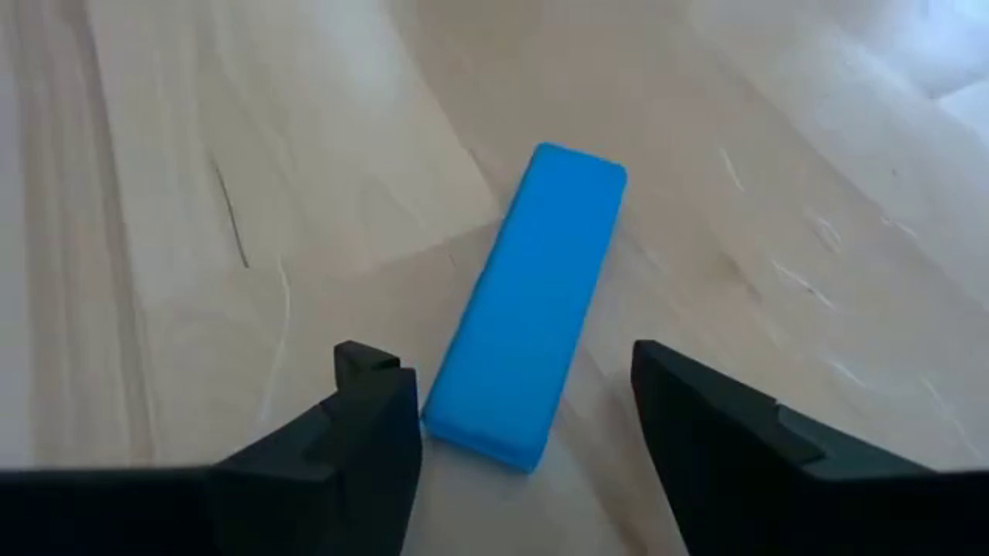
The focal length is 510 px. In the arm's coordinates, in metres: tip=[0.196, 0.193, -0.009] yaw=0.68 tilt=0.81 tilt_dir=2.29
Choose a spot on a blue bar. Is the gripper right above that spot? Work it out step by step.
Blue bar: pixel (526, 301)
Where the gripper would land: (542, 365)
Offset right in the image ≈ -0.003 m
Offset up in the image ≈ 0.012 m
Image right, in the arm's axes = (cos(yaw), sin(yaw)) = (cos(0.68), sin(0.68)) = (0.778, 0.629)
Image up, in the arm's axes = (-sin(yaw), cos(yaw)) = (-0.629, 0.778)
Move = offset right × image right + offset up × image up = -0.003 × (0.778, 0.629) + 0.012 × (-0.629, 0.778) = (-0.010, 0.007) m
New position = tip + move = (0.196, 0.193) + (-0.010, 0.007) = (0.186, 0.200) m
Length of the move = √((-0.010)² + 0.007²) = 0.012 m
Lined up (within 0.02 m)? 0.012 < 0.02, so yes
